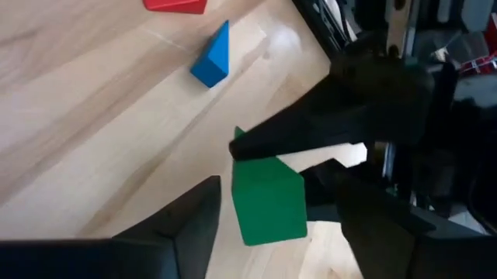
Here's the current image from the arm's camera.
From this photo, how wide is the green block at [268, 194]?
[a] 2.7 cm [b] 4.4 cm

a

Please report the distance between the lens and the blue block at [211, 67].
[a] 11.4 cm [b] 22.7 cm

b

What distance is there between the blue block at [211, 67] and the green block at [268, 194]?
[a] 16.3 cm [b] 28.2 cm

a

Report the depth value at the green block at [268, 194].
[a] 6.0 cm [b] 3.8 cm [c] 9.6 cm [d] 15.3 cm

c

